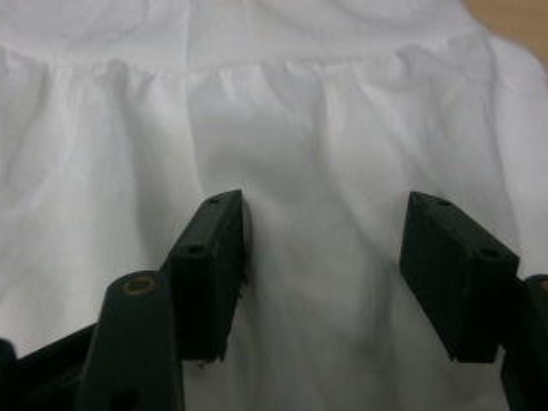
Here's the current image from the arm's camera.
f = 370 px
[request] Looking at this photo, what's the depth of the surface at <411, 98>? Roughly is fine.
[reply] From where the picture was taken, the surface at <411, 98> is about 12 cm away.
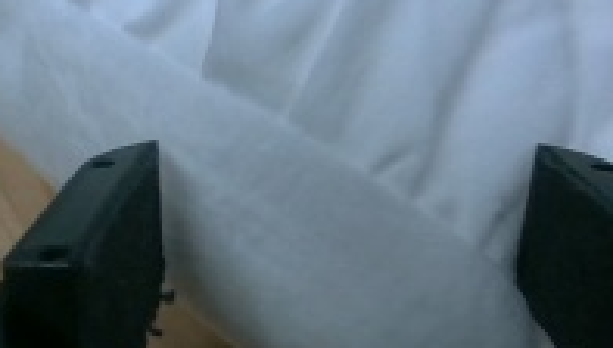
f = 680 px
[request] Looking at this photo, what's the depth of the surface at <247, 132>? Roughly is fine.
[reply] From where the picture was taken, the surface at <247, 132> is about 12 cm away.
